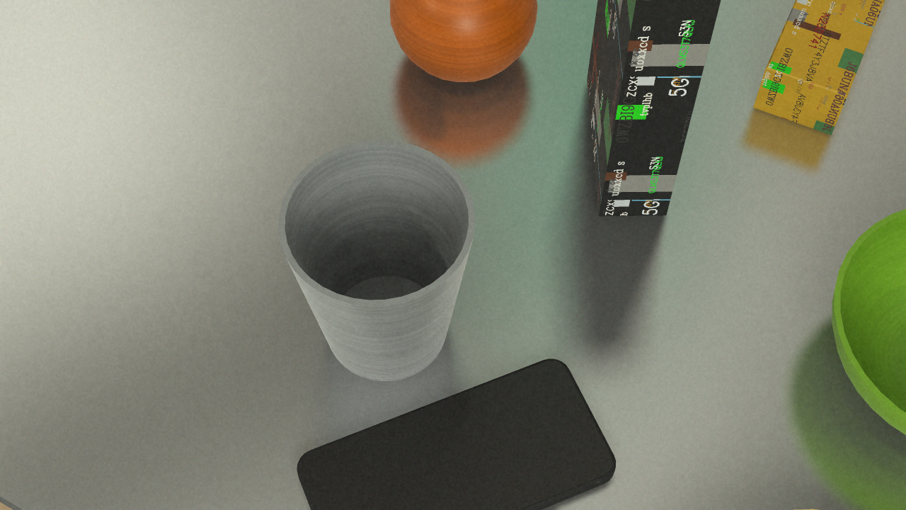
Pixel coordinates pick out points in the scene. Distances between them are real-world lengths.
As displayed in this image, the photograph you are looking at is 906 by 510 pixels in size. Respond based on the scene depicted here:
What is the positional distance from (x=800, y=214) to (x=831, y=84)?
0.073 m

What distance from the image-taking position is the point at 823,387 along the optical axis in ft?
2.197

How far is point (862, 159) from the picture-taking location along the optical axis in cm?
74.3

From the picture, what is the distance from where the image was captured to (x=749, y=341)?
683 mm

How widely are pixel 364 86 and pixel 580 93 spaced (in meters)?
0.126

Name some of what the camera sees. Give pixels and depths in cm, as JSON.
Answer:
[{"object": "cup", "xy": [379, 251], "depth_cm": 68.2}]

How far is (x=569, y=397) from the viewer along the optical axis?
0.658 meters

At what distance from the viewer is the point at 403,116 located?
75.9 cm

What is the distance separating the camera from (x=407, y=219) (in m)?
0.660

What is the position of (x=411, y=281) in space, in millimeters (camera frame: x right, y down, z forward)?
(-22, 14, 697)

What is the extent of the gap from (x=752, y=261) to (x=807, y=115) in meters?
0.099

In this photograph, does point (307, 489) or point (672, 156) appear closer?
point (307, 489)

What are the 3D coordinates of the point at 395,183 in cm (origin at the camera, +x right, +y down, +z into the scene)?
(-2.8, -3.5, 64.1)

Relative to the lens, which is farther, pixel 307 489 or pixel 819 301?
pixel 819 301

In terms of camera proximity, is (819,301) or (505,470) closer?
(505,470)

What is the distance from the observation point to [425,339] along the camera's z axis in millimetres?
635

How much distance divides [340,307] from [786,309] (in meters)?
0.249

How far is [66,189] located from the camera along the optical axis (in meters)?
0.733
